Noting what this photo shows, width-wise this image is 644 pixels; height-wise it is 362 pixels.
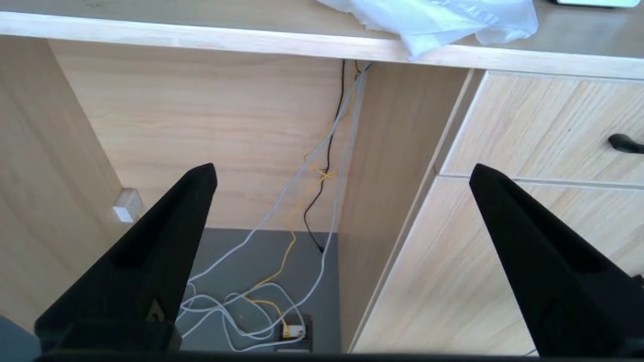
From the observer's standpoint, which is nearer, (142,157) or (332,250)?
(142,157)

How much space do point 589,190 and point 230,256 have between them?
3.485 feet

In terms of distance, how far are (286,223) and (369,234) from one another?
1.987 ft

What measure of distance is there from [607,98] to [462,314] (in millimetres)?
482

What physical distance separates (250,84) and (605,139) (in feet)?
2.390

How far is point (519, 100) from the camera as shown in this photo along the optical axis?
0.305m

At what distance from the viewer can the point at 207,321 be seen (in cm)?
107.2

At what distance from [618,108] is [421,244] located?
0.863 feet

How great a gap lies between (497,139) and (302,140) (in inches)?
27.25

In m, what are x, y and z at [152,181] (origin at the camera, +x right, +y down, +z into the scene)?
(-0.573, -0.020, 1.102)

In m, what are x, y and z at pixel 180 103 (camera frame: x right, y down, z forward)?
(-0.388, -0.224, 0.891)

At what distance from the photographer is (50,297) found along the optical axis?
84.4 cm

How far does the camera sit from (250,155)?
40.35 inches

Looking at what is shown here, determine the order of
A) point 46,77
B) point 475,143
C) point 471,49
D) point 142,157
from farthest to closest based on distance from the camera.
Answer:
1. point 142,157
2. point 46,77
3. point 475,143
4. point 471,49

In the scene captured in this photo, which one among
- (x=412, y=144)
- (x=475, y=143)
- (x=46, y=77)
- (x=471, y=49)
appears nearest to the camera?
(x=471, y=49)

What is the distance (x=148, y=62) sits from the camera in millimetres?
811

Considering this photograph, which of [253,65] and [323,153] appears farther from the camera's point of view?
[323,153]

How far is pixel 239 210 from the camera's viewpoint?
1.211m

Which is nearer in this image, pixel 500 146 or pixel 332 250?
pixel 500 146

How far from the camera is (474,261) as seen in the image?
1.683 ft

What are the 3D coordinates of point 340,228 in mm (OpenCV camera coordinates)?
(47, 143, 1169)

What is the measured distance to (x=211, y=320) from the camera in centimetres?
107.4

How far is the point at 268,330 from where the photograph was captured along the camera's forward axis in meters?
1.061
